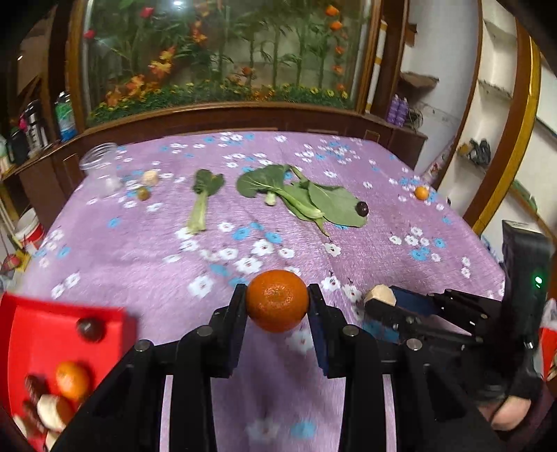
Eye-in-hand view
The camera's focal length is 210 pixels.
A grasp on the small orange fruit at column 277, row 298 requires a jaw opening of about 32 millimetres.
From the lens, the small orange fruit at column 277, row 298 is about 102 millimetres away.
The dark fruit at column 362, row 209 has a depth from the camera of 316 millimetres.
